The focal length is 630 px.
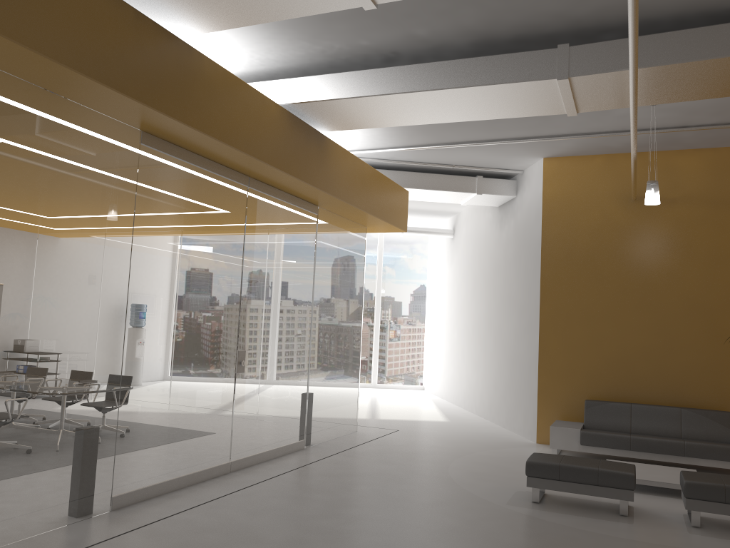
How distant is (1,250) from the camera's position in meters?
4.37

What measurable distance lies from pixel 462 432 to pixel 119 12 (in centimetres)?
811

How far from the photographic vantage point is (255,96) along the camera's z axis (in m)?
6.37

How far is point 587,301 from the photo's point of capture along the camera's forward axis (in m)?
9.67

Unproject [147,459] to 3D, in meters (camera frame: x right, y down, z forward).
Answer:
(-1.97, 1.68, 5.73)

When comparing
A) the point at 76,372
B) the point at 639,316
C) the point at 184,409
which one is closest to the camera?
the point at 76,372

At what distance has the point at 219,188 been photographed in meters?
6.68

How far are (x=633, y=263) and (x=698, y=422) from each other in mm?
2403

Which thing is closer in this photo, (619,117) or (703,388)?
(619,117)

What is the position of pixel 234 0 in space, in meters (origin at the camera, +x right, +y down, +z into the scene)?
(-1.01, -2.11, 4.89)

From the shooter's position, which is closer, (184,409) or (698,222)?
(184,409)

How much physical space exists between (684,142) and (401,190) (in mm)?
4222

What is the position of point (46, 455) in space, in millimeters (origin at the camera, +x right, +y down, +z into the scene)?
(-2381, 1357, 4728)

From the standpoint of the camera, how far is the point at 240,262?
23.1 ft

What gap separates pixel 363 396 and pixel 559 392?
21.4 feet

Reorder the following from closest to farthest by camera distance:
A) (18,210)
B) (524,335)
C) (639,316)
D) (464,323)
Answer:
(18,210) → (639,316) → (524,335) → (464,323)

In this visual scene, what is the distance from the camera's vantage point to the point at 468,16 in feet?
18.8

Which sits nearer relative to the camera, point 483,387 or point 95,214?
point 95,214

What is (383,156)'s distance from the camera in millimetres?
10535

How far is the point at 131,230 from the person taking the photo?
5.50 metres

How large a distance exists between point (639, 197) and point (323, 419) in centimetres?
574

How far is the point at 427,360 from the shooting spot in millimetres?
17549

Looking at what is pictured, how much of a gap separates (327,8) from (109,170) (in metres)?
2.22
